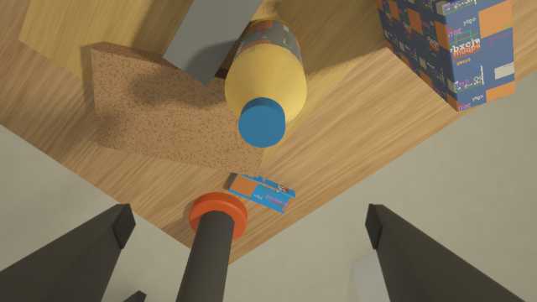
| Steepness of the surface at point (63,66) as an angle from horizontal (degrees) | 5 |
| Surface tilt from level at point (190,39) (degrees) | 0 |
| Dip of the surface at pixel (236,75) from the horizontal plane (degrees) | 63 |
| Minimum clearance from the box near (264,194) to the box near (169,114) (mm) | 13 |
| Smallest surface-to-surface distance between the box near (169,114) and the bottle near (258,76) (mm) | 4 |
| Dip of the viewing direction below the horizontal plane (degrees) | 58 |
